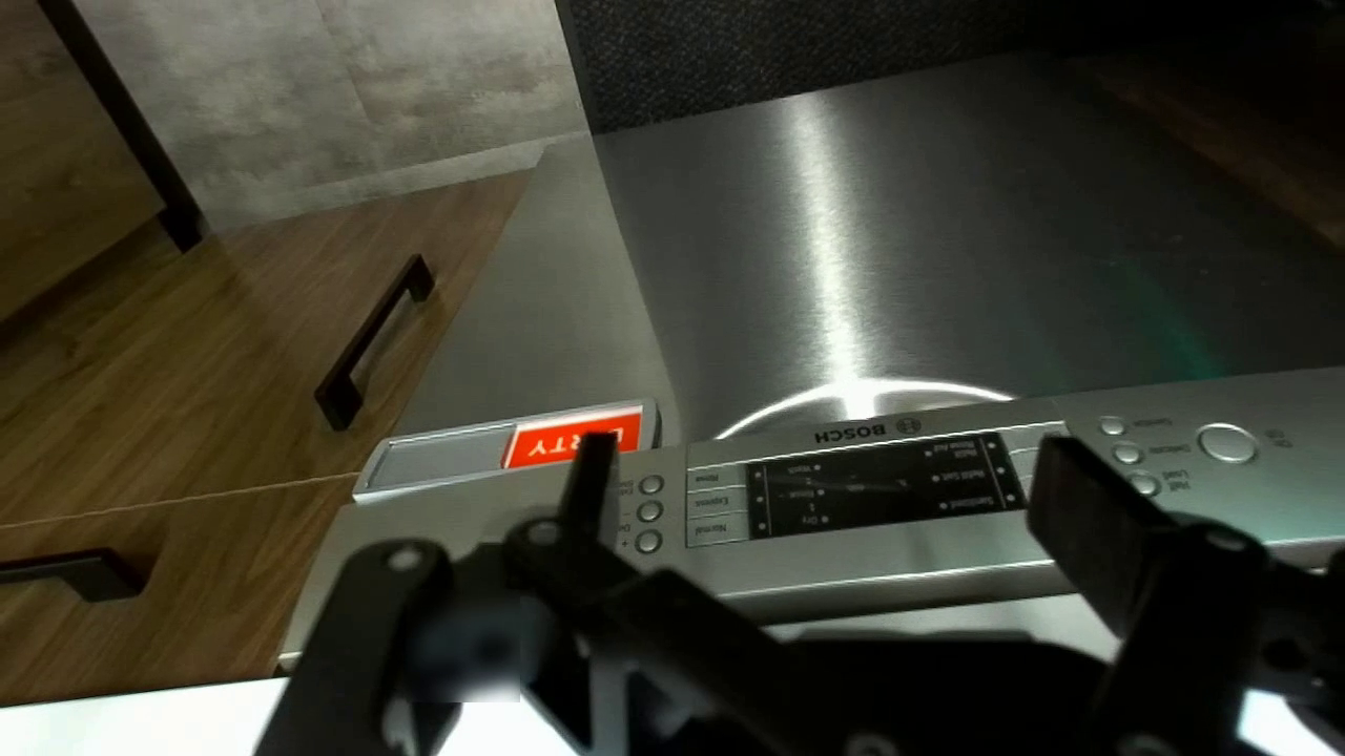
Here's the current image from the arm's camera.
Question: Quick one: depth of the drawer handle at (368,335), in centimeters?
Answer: Looks like 60.4 cm.

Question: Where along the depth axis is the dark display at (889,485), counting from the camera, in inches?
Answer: About 14.0 in from the camera.

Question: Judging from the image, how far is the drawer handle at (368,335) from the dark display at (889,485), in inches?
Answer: Roughly 16.9 in.

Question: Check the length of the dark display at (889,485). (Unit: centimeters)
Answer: My estimate is 12.1 cm.

